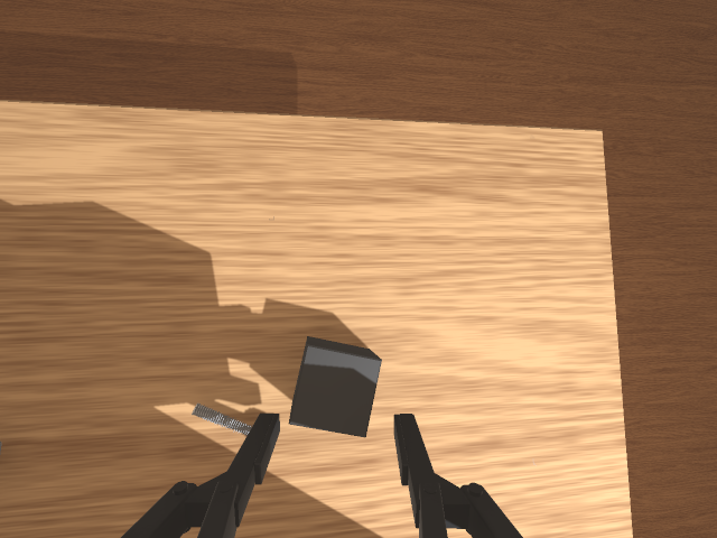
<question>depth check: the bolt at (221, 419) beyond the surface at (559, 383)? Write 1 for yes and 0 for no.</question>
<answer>0</answer>
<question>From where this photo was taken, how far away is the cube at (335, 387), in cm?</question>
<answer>Maybe 15.3 centimeters.</answer>
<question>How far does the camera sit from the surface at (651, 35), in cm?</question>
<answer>Maybe 114.9 centimeters.</answer>
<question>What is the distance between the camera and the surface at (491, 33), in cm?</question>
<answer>Looks like 106.8 centimeters.</answer>
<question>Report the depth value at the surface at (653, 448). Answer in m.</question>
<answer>1.035 meters from the camera.</answer>
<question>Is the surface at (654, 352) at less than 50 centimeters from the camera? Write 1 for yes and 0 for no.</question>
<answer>0</answer>
